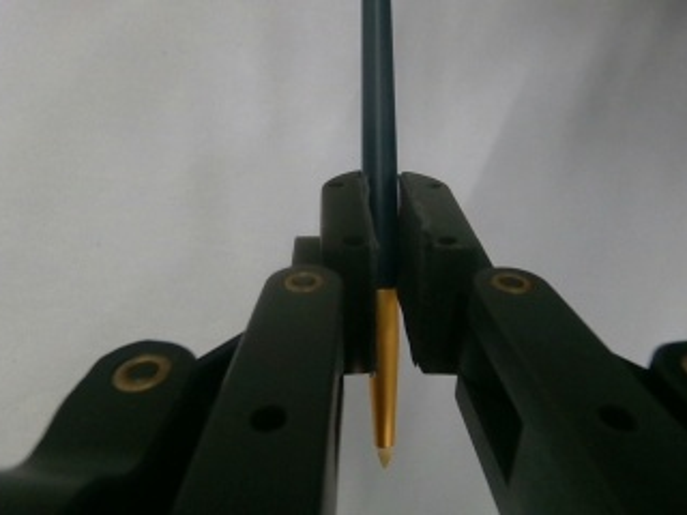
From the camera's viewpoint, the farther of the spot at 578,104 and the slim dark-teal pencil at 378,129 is the spot at 578,104.
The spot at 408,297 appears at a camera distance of 8.9 centimetres.
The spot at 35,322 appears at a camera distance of 14.8 centimetres.
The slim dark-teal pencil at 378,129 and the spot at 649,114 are 15.5 centimetres apart.
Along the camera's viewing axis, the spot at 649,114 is 18.7 centimetres out.
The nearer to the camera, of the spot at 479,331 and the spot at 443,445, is the spot at 479,331.
